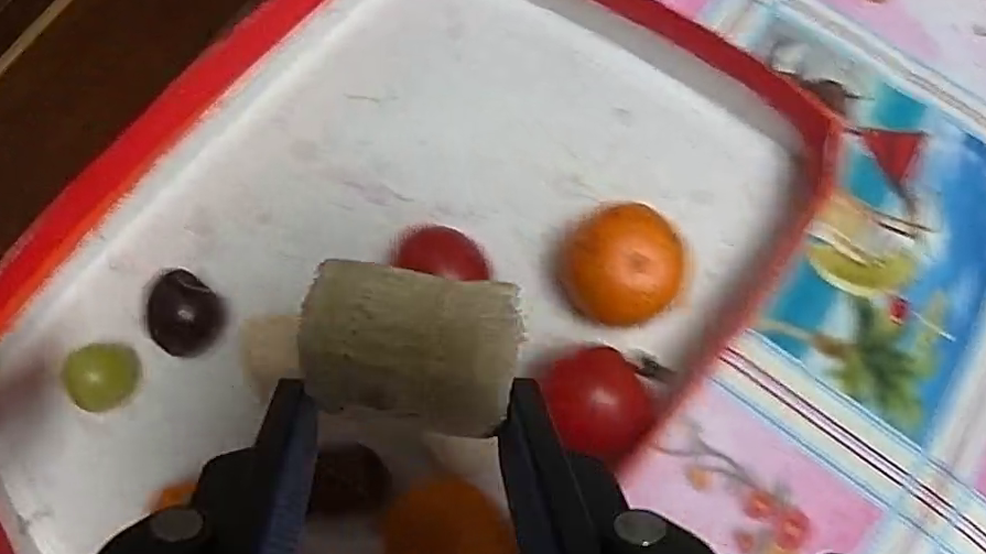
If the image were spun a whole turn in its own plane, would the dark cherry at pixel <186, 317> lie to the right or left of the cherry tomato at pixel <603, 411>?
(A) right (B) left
B
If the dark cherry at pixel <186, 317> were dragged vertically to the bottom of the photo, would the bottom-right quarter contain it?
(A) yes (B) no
B
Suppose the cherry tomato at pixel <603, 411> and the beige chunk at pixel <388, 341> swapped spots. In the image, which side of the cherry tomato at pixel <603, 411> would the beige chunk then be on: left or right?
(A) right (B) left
A
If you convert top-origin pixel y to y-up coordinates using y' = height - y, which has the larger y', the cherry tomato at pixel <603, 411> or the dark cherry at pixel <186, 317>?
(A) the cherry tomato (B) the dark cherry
B
